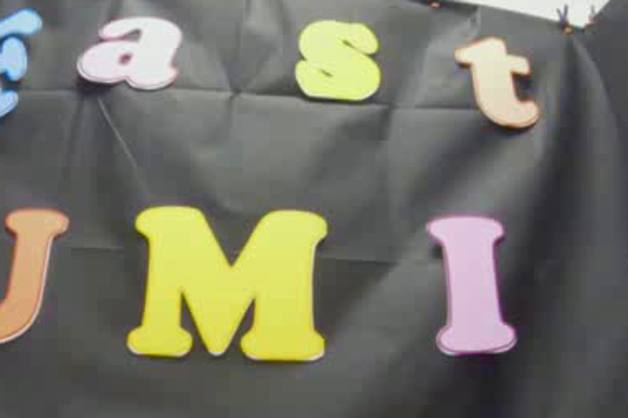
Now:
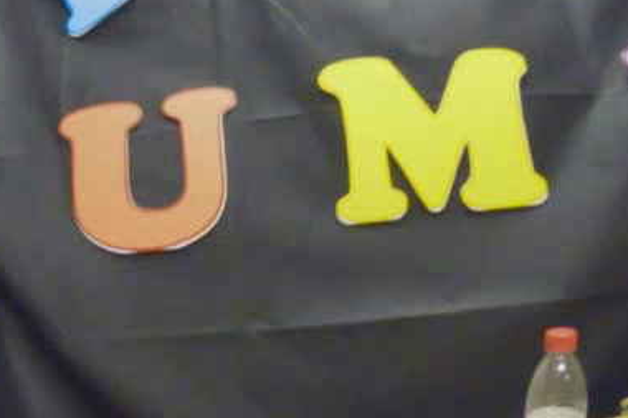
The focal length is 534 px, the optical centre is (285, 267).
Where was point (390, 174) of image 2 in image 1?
[180, 315]
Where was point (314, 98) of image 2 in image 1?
[130, 237]
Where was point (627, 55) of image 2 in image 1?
[433, 225]
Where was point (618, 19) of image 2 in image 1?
[440, 186]
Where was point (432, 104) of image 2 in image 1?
[230, 258]
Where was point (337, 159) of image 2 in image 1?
[137, 295]
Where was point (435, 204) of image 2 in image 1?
[216, 347]
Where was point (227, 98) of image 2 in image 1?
[60, 222]
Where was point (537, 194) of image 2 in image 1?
[313, 351]
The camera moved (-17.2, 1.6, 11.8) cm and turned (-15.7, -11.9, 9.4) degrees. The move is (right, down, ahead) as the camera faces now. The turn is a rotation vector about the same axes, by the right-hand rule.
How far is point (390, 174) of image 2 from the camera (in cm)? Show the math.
In image 1: (180, 315)
Lens distortion: too large to triangulate
Depth by eye ≈ 84.3 cm
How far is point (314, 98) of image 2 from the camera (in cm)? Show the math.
In image 1: (130, 237)
Lens distortion: too large to triangulate
Depth by eye ≈ 85.2 cm
